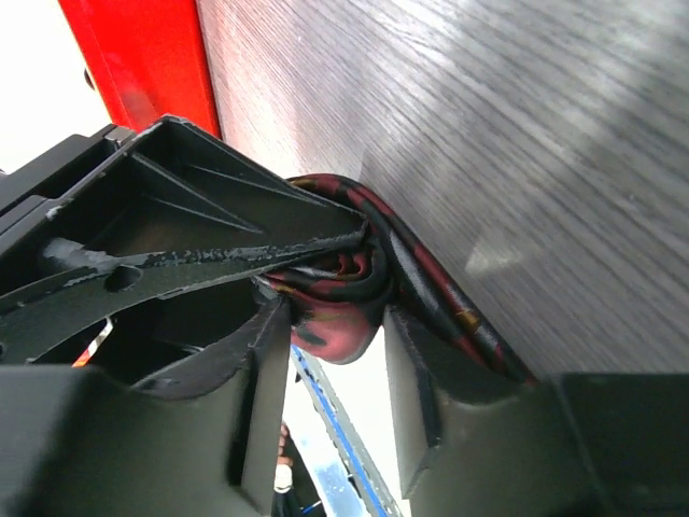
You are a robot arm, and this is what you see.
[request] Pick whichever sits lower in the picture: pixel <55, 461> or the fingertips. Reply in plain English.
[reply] In the picture, pixel <55, 461> appears lower than the fingertips.
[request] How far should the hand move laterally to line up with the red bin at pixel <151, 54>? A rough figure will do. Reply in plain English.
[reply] Around 13 cm left.
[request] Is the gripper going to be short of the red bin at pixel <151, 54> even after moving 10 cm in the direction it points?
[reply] Yes.
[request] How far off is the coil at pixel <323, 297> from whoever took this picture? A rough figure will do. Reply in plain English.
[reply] The coil at pixel <323, 297> sits about 14 cm away.
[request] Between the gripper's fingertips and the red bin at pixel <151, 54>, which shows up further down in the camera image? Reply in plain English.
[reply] In the camera image, the gripper's fingertips appear further down.
